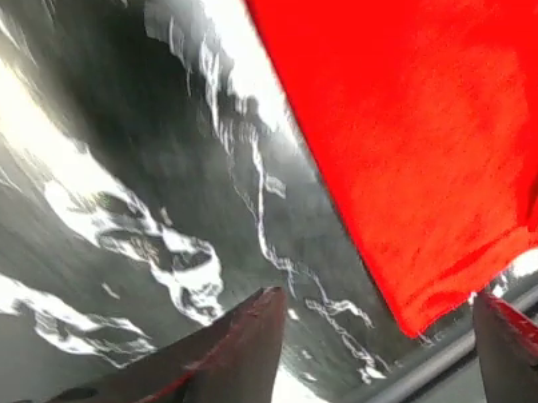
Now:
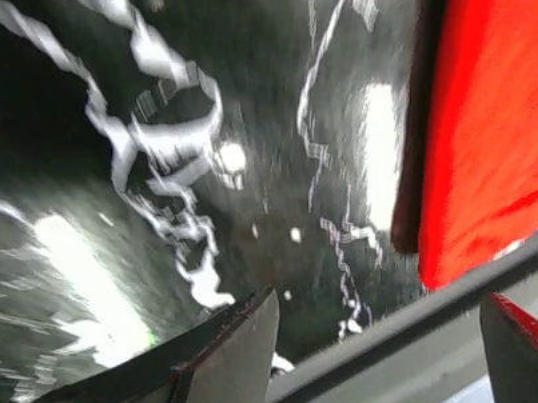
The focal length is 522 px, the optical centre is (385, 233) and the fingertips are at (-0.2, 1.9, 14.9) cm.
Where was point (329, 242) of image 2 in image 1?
[320, 316]
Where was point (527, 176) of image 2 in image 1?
[459, 244]
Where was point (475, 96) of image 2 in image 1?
[368, 211]
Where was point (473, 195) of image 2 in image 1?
[409, 267]
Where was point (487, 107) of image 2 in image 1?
[385, 213]
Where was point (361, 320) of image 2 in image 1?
[377, 368]
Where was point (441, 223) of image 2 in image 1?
[388, 290]
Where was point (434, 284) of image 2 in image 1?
[412, 333]
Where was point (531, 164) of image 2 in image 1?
[458, 235]
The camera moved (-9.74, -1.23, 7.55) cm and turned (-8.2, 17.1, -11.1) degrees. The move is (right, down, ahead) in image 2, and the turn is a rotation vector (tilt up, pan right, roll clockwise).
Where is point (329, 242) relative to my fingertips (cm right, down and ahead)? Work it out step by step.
Match in image 1: (320, 316)
Lens distortion: small
With the camera's turn undone = (320, 316) rotated by (8.2, -17.1, 11.1) degrees = (144, 213)
Disparity in x = 144 - 329 = -185 px
Pixels from centre = 144 - 385 = -241 px
Depth = (focal length * move right - pixels from centre * move ahead) / disparity = (522 * (-9.74) - (-241) * 7.55) / (-185) = (-5084.28 - (-1819.55)) / (-185) = -3264.73 / (-185) = 17.6 cm
Right of the camera = (x - centre x) * depth / focal length = (329 - 385) * 17.6 / 522 = -1.9 cm
Down from the camera = (y - centre y) * depth / focal length = (242 - 233) * 17.6 / 522 = 0.3 cm
Offset = (right, down, depth) - fingertips = (-1.9, 0.3, 17.6) - (-0.2, 1.9, 14.9) = (-1.7, -1.6, 2.7) cm
Between the fingers? no
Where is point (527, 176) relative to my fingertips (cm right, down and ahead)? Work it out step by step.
Match in image 1: (459, 244)
Lens distortion: small
With the camera's turn undone = (459, 244) rotated by (8.2, -17.1, 11.1) degrees = (307, 168)
Disparity in x = 307 - 527 = -220 px
Pixels from centre = 307 - 385 = -78 px
Depth = (focal length * move right - pixels from centre * move ahead) / disparity = (522 * (-9.74) - (-78) * 7.55) / (-220) = (-5084.28 - (-588.9)) / (-220) = -4495.38 / (-220) = 20.4 cm
Right of the camera = (x - centre x) * depth / focal length = (527 - 385) * 20.4 / 522 = 5.5 cm
Down from the camera = (y - centre y) * depth / focal length = (176 - 233) * 20.4 / 522 = -2.2 cm
Offset = (right, down, depth) - fingertips = (5.5, -2.2, 20.4) - (-0.2, 1.9, 14.9) = (5.7, -4.1, 5.5) cm
Between the fingers? no
